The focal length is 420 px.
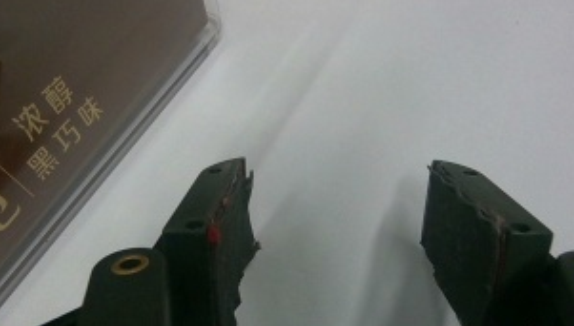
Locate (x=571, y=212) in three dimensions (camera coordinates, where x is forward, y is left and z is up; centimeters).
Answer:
(11.3, -8.0, -1.4)

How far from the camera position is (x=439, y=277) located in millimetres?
80

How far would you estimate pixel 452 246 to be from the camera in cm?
7.3

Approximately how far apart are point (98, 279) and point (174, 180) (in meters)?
0.060

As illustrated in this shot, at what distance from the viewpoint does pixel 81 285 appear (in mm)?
108

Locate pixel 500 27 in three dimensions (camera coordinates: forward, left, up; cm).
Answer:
(15.6, -8.1, 5.1)

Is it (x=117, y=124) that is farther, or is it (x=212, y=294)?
(x=117, y=124)

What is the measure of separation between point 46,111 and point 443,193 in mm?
89

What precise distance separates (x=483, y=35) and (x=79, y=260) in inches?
6.11

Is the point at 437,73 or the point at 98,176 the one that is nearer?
the point at 98,176

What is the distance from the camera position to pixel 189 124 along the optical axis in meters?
0.136

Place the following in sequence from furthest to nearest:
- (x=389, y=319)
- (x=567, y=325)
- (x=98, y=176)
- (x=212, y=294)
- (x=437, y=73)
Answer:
(x=437, y=73) > (x=98, y=176) > (x=389, y=319) > (x=212, y=294) > (x=567, y=325)

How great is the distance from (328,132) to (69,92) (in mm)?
73

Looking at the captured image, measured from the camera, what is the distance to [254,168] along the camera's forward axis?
4.96 inches

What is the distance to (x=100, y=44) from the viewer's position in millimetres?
105

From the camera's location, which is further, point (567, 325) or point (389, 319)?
point (389, 319)

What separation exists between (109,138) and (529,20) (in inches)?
6.13

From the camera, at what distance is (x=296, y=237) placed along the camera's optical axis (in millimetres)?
113

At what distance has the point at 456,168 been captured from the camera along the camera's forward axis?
0.271ft

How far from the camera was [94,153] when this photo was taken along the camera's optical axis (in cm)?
11.4

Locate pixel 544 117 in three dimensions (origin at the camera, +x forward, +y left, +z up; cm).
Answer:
(13.2, -8.3, 1.5)

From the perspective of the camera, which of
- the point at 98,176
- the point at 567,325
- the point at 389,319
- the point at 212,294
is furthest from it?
the point at 98,176

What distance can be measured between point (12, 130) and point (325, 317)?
0.083m
